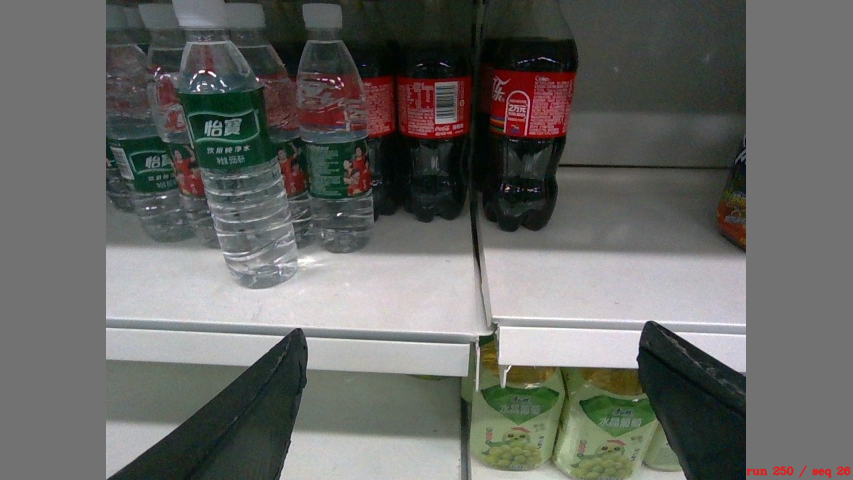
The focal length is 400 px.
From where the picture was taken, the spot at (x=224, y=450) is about 6.6 centimeters away.
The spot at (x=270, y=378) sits 8.0 centimeters from the camera.
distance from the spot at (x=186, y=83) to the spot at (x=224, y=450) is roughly 29.4 centimeters
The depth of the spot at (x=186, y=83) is 27.8 centimeters.
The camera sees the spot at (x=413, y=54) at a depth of 38.7 centimeters.
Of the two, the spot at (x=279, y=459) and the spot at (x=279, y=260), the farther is the spot at (x=279, y=260).
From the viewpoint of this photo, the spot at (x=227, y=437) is 6.7 centimeters away.
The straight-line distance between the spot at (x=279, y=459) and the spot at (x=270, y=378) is 2.0 centimeters.
